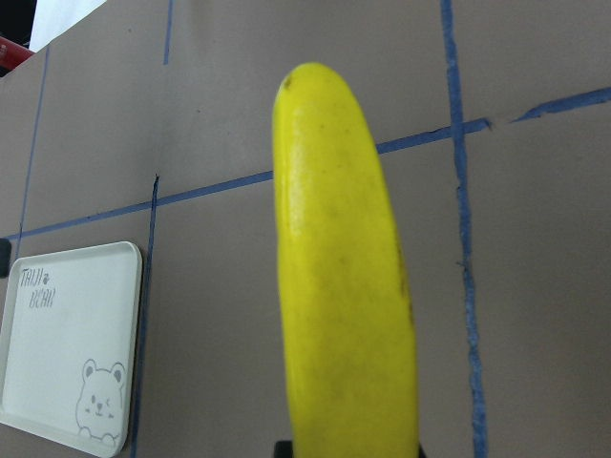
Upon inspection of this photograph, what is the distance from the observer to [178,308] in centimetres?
52.2

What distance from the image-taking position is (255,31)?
0.529m

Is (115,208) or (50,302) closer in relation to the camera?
(115,208)

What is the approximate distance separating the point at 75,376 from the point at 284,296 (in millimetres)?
621

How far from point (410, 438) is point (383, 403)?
14 mm

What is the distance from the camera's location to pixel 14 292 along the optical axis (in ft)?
2.559

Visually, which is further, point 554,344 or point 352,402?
point 554,344

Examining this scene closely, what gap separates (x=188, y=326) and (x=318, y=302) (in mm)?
429

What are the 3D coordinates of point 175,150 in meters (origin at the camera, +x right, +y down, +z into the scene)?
(-0.173, -0.102, 0.580)

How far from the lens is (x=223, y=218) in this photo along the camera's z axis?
19.83 inches

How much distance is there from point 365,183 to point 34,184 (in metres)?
0.871

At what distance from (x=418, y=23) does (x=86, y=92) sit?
23.69 inches

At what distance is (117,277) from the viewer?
23.60 inches

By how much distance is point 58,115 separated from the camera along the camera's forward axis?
0.808m

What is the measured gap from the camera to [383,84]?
410 mm

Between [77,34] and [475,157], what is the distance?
798 millimetres

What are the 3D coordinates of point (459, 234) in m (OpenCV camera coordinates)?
(0.119, 0.005, 0.345)

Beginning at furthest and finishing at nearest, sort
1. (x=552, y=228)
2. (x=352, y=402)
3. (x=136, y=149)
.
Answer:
1. (x=136, y=149)
2. (x=552, y=228)
3. (x=352, y=402)

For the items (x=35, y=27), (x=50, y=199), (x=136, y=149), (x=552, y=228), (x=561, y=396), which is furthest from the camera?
(x=35, y=27)

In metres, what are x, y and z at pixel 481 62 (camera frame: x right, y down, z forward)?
(0.142, -0.134, 0.359)

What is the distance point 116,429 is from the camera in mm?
543

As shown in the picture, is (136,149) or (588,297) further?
(136,149)

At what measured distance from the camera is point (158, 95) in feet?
2.054
